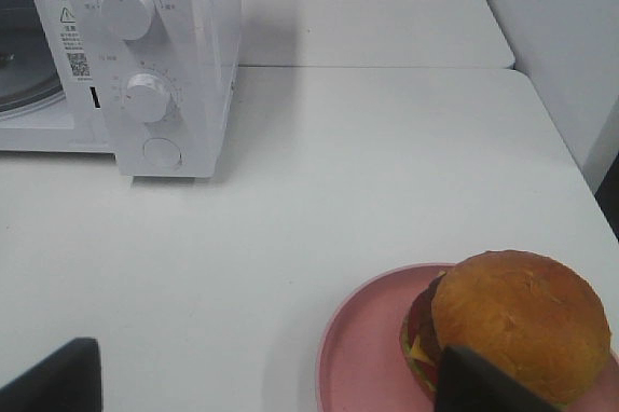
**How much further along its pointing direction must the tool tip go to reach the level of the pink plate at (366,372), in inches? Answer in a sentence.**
Along where the gripper points, the separation between its tips and the pink plate at (366,372) is 8.4 in.

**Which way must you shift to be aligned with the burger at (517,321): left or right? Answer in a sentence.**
In the photo, the burger at (517,321) is found to the right of the gripper.

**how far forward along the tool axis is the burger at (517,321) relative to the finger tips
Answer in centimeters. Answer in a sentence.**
The axial distance from the jaws to the burger at (517,321) is 15.6 cm.

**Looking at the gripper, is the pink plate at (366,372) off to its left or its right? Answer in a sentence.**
Relative to my fingers, the pink plate at (366,372) is on my right.

